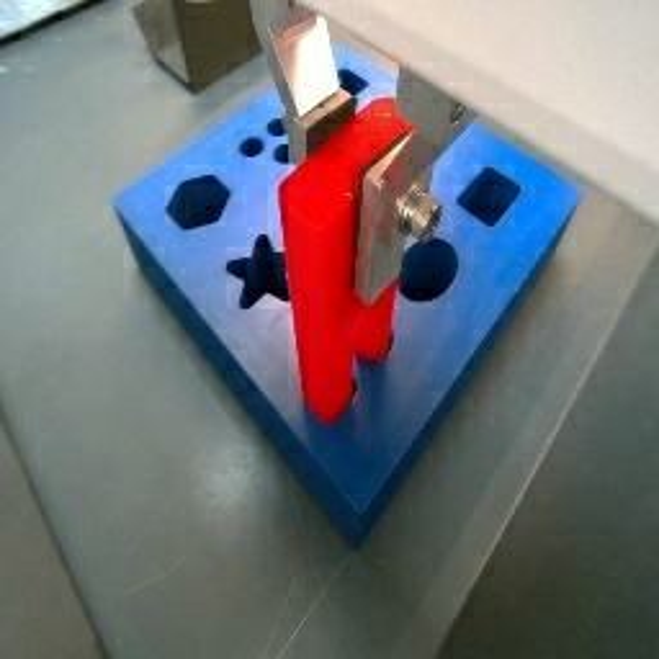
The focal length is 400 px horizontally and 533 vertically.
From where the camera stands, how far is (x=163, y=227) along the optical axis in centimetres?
26.0

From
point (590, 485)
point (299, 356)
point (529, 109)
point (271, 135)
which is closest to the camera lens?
point (529, 109)

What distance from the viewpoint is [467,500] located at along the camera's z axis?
0.23 metres

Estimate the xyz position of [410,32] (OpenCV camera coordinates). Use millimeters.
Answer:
(16, -42, 74)

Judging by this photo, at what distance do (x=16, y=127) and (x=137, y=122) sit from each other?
121 mm

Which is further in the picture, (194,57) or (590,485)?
(194,57)

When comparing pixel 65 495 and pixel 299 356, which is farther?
pixel 65 495

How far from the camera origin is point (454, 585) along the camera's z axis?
0.21 m

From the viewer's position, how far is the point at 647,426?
246 mm

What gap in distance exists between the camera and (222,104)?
41.4 cm

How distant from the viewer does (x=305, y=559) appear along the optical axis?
215 millimetres

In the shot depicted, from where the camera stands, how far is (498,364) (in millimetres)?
267

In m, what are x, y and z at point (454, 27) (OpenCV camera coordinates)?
(0.023, -0.039, 0.068)

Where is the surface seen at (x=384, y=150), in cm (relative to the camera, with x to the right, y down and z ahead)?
(2.0, -4.4, 12.8)

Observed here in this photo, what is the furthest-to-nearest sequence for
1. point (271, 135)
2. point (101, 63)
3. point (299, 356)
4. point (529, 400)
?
point (101, 63) > point (271, 135) > point (529, 400) > point (299, 356)

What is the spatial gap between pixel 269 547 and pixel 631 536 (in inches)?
7.76

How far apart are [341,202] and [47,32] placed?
0.56 metres

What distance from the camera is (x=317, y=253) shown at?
12.1 cm

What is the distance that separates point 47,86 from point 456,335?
476 millimetres

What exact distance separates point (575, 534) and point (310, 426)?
0.15 metres

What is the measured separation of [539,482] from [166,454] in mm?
220

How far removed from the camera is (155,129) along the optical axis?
0.40 m

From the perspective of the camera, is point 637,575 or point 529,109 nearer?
point 529,109
